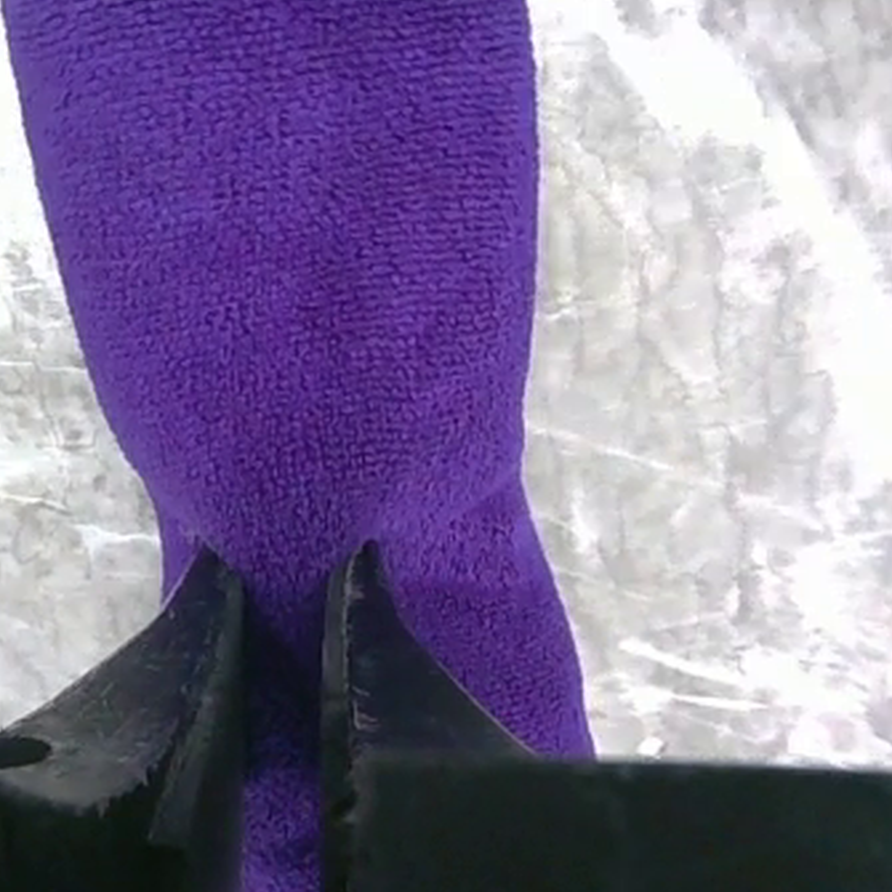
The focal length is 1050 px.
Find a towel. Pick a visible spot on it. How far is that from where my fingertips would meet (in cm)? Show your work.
Where the fingertips would meet: at (292, 559), depth ~ 14.9 cm
Towel: at (264, 9), depth ~ 10.9 cm
Forward = object depth - fingertip depth = 10.9 - 14.9 = -4.0 cm
Right of the fingertips ~ -0.2 cm
Down from the fingertips ~ -6.2 cm
Total distance = sqrt(forward**2 + right**2 + down**2) = sqrt((-4.0)**2 + (-0.2)**2 + (-6.2)**2) = 7.4 cm
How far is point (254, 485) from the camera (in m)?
0.124
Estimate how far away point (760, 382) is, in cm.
18.7
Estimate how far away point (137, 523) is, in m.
0.186
